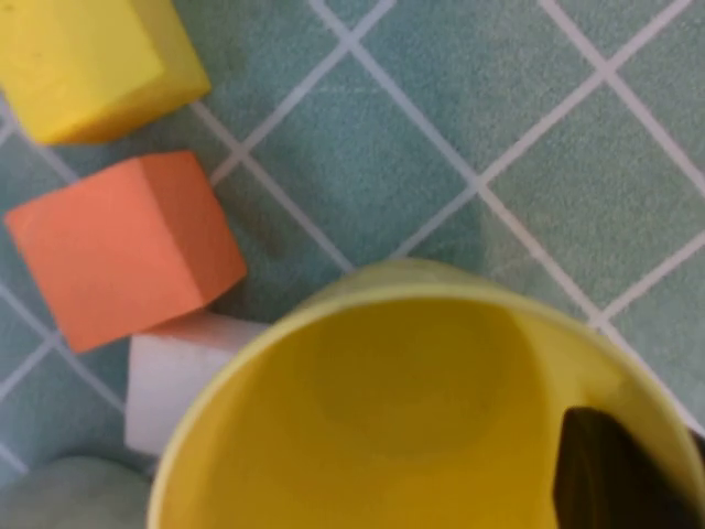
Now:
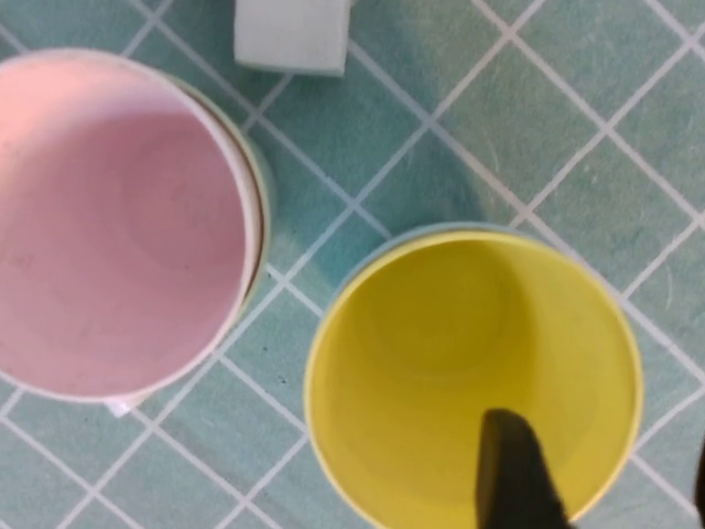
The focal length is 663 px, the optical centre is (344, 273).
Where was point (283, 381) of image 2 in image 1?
out of view
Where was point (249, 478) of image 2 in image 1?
out of view
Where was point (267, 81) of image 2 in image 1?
hidden
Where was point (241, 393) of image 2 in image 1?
out of view
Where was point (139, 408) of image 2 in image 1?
out of view
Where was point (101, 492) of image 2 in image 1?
out of view
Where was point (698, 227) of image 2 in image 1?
out of view
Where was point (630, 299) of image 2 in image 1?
out of view
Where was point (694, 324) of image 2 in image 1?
out of view
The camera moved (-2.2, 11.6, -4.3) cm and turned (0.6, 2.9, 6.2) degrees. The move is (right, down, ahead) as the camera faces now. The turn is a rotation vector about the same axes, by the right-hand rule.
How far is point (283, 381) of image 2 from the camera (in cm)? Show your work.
Match in image 1: out of view, so can't triangulate
Depth ≈ 27.9 cm
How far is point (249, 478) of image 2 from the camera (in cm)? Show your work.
Match in image 1: out of view, so can't triangulate
Depth ≈ 28.7 cm
